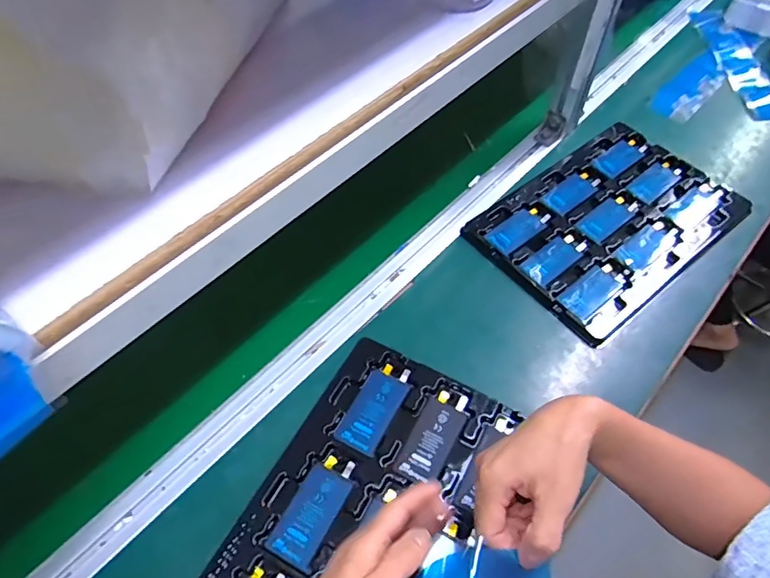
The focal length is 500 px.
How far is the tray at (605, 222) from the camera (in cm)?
67.7
